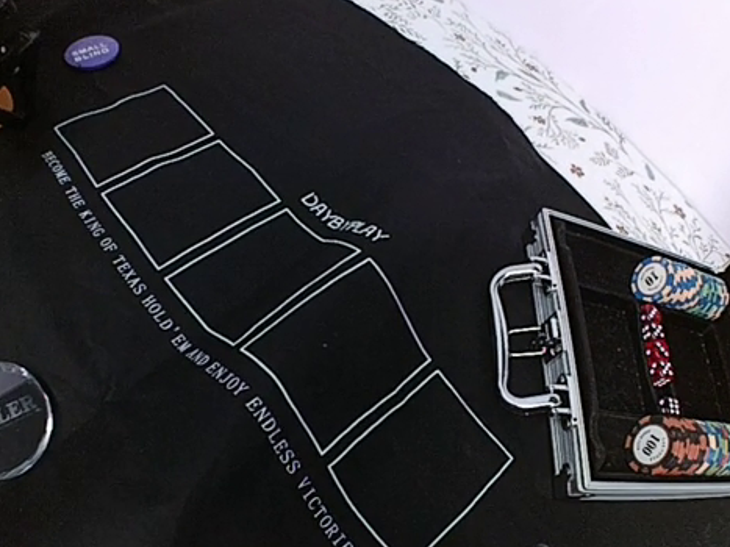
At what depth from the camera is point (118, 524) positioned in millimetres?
208

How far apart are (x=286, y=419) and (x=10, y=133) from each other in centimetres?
27.9

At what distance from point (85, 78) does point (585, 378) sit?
1.370 ft

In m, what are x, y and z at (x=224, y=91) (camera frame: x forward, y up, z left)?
(0.392, 0.144, 0.110)

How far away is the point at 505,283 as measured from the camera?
358 millimetres

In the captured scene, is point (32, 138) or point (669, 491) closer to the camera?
point (669, 491)

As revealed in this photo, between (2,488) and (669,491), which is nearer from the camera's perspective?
(2,488)

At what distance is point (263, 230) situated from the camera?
327mm

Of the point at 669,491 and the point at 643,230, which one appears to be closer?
the point at 669,491

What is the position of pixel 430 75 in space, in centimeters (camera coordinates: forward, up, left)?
(48.8, 19.1, -6.3)

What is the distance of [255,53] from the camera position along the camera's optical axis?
431 mm

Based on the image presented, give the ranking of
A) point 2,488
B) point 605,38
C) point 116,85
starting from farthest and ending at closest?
point 605,38 > point 116,85 > point 2,488

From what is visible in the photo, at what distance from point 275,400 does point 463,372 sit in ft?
0.37

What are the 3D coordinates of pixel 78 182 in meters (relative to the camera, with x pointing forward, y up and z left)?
(0.307, 0.061, 0.184)

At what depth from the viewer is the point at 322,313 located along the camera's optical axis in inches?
12.03

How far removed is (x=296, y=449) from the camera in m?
0.26

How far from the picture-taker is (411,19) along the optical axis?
1.825 feet

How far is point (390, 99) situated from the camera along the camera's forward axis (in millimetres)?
444

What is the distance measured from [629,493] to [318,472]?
186mm

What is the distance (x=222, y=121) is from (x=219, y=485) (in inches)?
10.10

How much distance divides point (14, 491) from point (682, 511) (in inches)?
16.04

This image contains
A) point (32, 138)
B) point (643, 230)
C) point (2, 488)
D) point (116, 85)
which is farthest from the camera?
point (643, 230)

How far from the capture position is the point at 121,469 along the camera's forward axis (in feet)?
0.73
